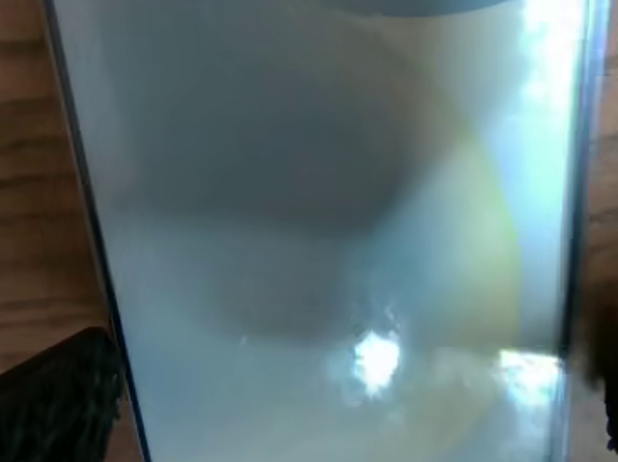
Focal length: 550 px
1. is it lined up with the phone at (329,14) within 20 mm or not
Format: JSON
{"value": false}
